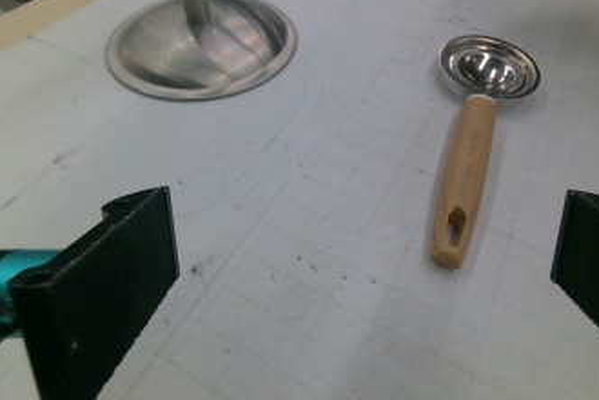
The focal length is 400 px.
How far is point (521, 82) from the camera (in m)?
0.289
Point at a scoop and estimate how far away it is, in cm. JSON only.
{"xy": [487, 64], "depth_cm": 30.1}
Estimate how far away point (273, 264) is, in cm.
20.1
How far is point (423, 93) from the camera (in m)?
0.292
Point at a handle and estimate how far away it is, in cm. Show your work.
Location: (461, 186)
Opposite edges: (443, 176), (484, 185)
Apparent size = √((484 − 443)² + (185 − 176)²) = 42 px
Physical size ≈ 2.3 cm
Depth = focal length × physical size / apparent size = 400 × 2.3 / 42 = 21.9 cm
